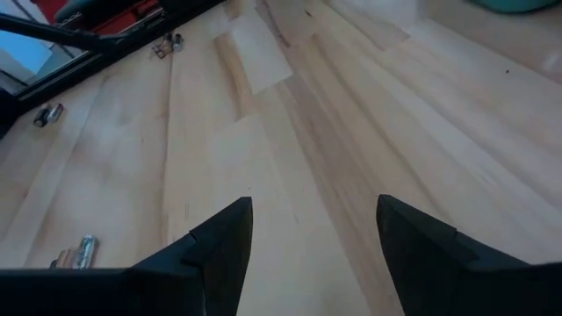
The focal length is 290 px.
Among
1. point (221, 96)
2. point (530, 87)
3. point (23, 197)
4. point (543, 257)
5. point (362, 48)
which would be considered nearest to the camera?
point (543, 257)

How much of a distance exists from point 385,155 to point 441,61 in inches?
3.48

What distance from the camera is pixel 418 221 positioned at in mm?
81

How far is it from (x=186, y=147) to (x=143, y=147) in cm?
5.9

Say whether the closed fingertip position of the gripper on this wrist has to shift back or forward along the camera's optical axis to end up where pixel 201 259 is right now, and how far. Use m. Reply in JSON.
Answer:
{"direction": "back", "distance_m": 0.047}

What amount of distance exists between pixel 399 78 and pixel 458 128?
0.061m

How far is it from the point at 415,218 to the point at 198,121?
227mm

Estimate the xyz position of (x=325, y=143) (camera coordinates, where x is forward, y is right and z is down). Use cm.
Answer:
(19.2, 2.8, -1.1)

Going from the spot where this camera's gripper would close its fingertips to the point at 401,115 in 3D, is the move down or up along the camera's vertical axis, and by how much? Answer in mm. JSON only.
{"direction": "up", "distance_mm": 46}

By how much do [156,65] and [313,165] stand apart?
33.0 centimetres

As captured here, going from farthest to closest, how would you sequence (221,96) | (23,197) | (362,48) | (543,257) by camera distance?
(23,197), (221,96), (362,48), (543,257)

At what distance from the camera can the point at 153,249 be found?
0.627 ft

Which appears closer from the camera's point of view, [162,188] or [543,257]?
[543,257]

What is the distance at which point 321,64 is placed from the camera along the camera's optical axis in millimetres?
251

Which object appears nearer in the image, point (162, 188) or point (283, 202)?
point (283, 202)

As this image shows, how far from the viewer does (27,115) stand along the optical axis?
1.609 ft

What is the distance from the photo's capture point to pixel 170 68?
38.0 centimetres

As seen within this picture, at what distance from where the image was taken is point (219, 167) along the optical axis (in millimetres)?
218

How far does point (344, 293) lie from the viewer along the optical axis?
13.0 cm

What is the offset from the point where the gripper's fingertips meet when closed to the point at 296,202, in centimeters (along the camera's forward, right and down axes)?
(6.2, -0.3, 0.7)

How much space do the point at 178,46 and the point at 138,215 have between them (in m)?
0.281

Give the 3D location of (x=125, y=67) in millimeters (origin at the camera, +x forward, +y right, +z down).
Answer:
(456, -254, -148)

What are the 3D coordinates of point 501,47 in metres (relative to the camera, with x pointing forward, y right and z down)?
(0.186, 0.143, -0.073)

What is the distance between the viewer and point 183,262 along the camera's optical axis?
2.39 inches

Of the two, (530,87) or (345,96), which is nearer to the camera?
(530,87)

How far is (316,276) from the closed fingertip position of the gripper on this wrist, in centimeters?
5.0

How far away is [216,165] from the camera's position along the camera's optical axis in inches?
8.67
